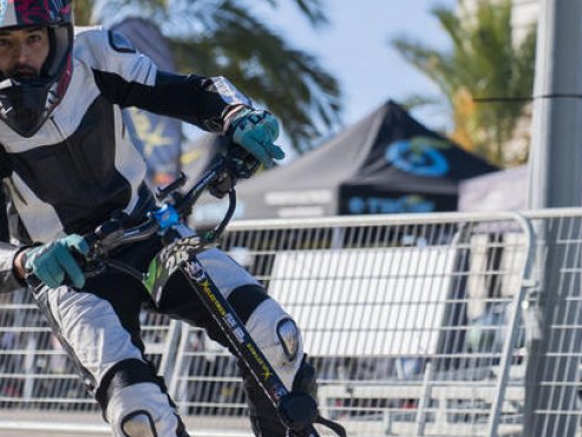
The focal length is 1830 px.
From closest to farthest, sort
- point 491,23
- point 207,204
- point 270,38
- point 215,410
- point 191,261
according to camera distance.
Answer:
1. point 191,261
2. point 215,410
3. point 207,204
4. point 270,38
5. point 491,23

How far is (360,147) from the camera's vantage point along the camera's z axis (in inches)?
759

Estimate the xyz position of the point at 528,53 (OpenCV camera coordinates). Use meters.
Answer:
(4.82, -3.35, 37.07)

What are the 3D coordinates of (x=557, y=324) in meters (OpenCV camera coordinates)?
(1.15, 0.45, 7.86)

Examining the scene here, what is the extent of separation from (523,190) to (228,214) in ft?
38.1

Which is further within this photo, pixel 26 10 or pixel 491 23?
pixel 491 23

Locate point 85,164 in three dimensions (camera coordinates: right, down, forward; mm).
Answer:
(-625, -163, 5550)

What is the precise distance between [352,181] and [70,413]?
31.6 feet

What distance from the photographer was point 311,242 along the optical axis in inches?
346

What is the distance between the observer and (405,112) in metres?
19.9

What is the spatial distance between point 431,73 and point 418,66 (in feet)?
1.45

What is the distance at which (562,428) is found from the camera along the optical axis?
25.5 feet

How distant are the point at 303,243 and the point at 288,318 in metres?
3.69

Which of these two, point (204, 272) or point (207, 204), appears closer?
point (204, 272)

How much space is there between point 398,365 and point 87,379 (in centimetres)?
318

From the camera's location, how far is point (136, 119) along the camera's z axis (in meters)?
16.2

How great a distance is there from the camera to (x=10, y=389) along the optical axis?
945 cm

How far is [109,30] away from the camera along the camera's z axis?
5859mm

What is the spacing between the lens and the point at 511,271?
26.4 feet

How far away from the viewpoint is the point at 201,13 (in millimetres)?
24355

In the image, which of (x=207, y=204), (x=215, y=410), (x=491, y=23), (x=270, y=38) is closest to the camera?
(x=215, y=410)

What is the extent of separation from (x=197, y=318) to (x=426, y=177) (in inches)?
538

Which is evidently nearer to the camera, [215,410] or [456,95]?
[215,410]
